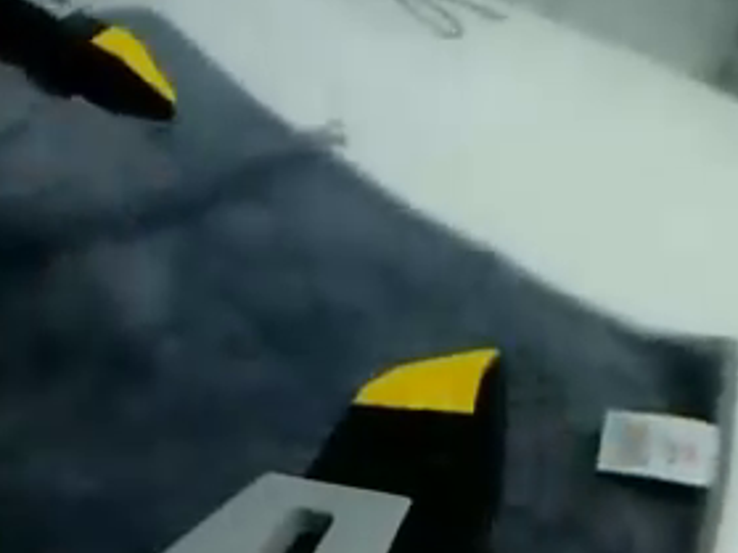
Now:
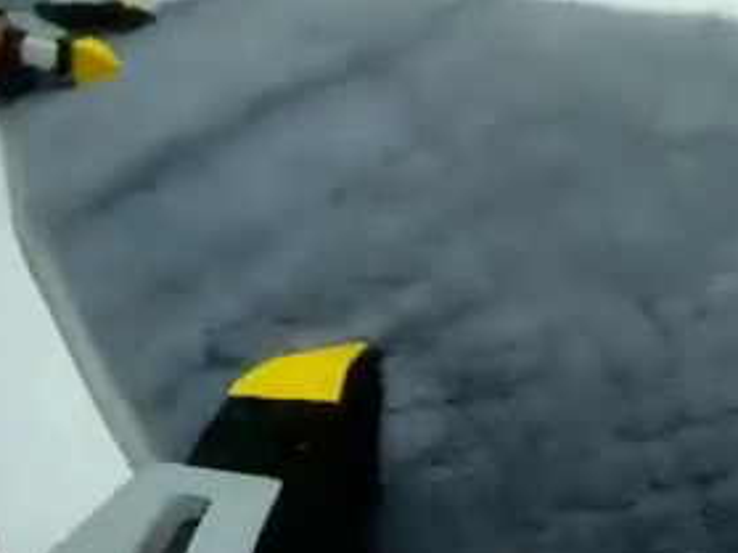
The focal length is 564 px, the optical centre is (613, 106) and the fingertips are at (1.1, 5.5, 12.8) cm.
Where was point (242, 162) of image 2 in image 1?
[51, 278]
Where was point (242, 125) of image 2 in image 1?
[60, 238]
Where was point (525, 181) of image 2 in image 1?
[225, 404]
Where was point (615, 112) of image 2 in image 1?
[334, 350]
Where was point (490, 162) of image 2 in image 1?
[216, 372]
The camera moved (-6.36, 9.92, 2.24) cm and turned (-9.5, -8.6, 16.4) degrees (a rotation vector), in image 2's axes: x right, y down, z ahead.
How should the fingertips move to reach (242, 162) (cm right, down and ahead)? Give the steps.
In image 1: (51, 278)
Lens distortion: too large to triangulate
Depth ≈ 19.3 cm
Right of the camera ≈ -15.2 cm
Down from the camera ≈ 2.3 cm
From the fingertips = (right, down, depth) − fingertips = (-15.2, 2.3, 19.3) − (1.1, 5.5, 12.8) = (-16.3, -3.2, 6.5) cm
Between the fingers? no
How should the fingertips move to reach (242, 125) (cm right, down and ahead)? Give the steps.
In image 1: (60, 238)
Lens distortion: too large to triangulate
Depth ≈ 22.0 cm
Right of the camera ≈ -17.2 cm
Down from the camera ≈ 0.9 cm
From the fingertips = (right, down, depth) − fingertips = (-17.2, 0.9, 22.0) − (1.1, 5.5, 12.8) = (-18.3, -4.6, 9.2) cm
Between the fingers? no
